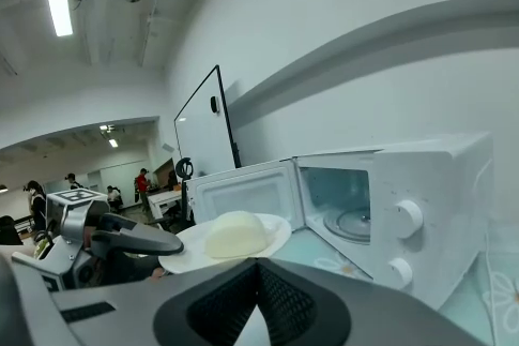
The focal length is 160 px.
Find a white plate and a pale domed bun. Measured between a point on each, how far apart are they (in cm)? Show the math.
White plate: at (193, 258), depth ≈ 17.4 cm
Pale domed bun: at (238, 234), depth ≈ 18.0 cm
Gap in the image plane ≈ 6.3 cm
Depth gap = 18.0 - 17.4 = 0.6 cm
Straight-line distance = √(gap in the image plane² + depth gap²) = √(6.3² + 0.6²) = 6.3 cm
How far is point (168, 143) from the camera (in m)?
2.70
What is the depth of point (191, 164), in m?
1.39
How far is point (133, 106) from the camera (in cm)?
233.3
